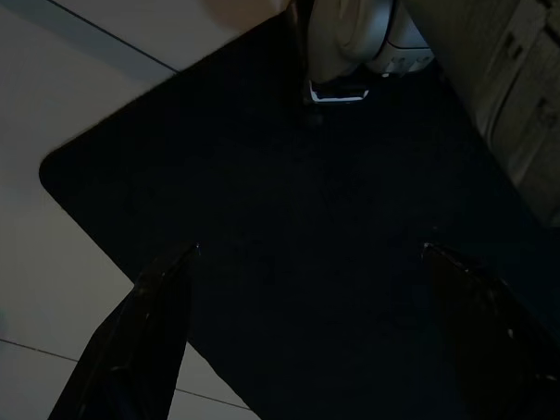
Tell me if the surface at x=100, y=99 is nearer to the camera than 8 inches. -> no
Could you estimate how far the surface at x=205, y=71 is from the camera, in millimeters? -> The depth is 446 millimeters.
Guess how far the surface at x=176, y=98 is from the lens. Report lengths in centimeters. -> Its depth is about 45 centimeters.
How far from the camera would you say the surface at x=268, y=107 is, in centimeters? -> The surface at x=268, y=107 sits about 47 centimeters away.
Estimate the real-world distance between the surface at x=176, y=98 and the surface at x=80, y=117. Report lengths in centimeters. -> Straight line: 12 centimeters.
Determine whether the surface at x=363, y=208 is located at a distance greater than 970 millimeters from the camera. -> no
